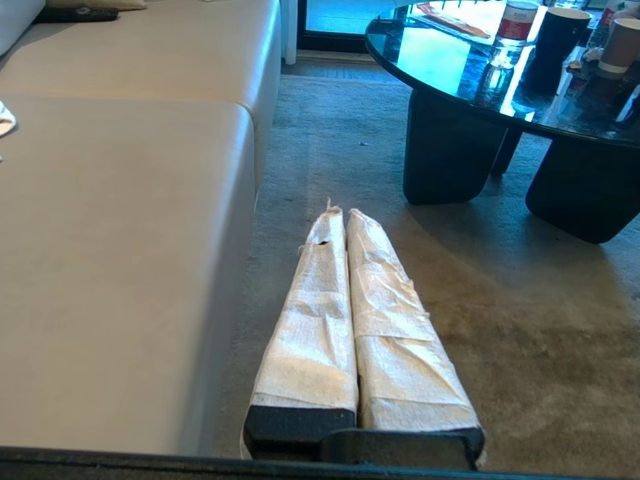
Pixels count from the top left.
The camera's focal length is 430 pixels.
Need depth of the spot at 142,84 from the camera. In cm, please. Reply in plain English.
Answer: From where the picture was taken, the spot at 142,84 is about 79.6 centimetres away.
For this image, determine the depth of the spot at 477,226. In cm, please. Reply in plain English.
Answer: The distance from the camera to the spot at 477,226 is 123.1 centimetres.
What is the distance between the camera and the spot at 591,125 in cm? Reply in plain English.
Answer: By my estimate, the spot at 591,125 is 77.0 centimetres from the camera.
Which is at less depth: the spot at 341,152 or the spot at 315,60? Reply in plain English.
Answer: Weighing the spot at 341,152 against the spot at 315,60 for camera distance, the nearer is the spot at 341,152.
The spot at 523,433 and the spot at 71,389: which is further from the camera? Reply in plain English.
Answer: Checking the spot at 523,433 against the spot at 71,389, the farther from the camera turns out to be the spot at 523,433.
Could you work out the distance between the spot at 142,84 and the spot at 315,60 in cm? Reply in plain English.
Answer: Between the spot at 142,84 and the spot at 315,60, the distance is 149.5 centimetres.
